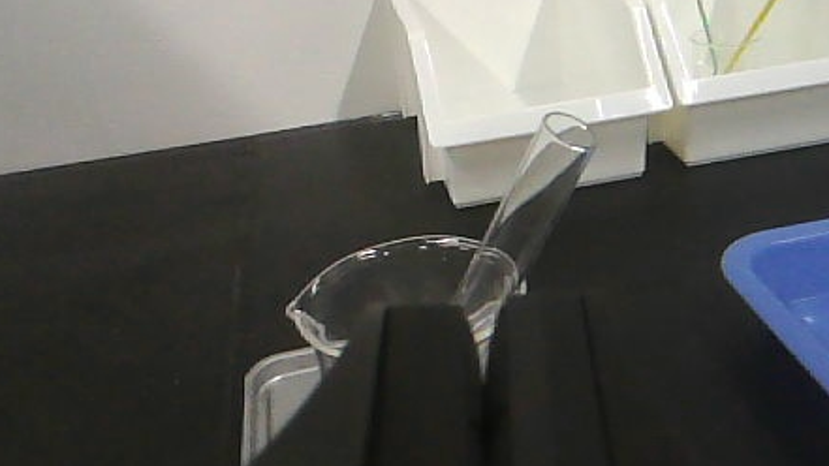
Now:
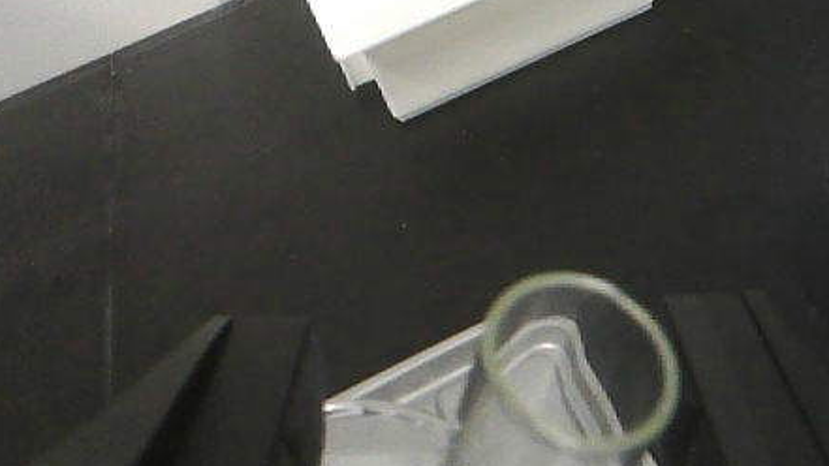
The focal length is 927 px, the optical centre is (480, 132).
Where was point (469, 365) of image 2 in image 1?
[479, 334]
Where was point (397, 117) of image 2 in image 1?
[455, 204]
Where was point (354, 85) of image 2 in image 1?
[428, 180]
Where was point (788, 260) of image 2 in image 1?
[690, 315]
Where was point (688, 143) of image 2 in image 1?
[646, 251]
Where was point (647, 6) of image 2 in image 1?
[639, 174]
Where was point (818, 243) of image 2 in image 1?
[711, 310]
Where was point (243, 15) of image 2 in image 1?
[351, 130]
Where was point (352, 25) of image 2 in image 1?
[448, 129]
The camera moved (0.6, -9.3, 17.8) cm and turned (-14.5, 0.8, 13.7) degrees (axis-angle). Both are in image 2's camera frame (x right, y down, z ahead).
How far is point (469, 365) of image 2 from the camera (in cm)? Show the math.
Match in image 1: (479, 334)
Lens distortion: small
Without the rotation = (479, 334) rotated by (14.5, -0.8, -13.7) degrees = (485, 95)
Disparity in y = 95 - 365 = -270 px
Pixels from centre = 95 - 132 = -37 px
Depth = (focal length * move down - pixels from centre * move ahead) / disparity = (927 * (-9.3) - (-37) * 17.8) / (-270) = (-8621.1 - (-658.6)) / (-270) = -7962.5 / (-270) = 29.5 cm
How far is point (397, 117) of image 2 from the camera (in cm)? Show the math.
Match in image 1: (455, 204)
Lens distortion: small
Without the rotation = (455, 204) rotated by (14.5, -0.8, -13.7) degrees = (431, -25)
Disparity in y = -25 - 117 = -142 px
Pixels from centre = -25 - 132 = -157 px
Depth = (focal length * move down - pixels from centre * move ahead) / disparity = (927 * (-9.3) - (-157) * 17.8) / (-142) = (-8621.1 - (-2794.6)) / (-142) = -5826.5 / (-142) = 41.0 cm
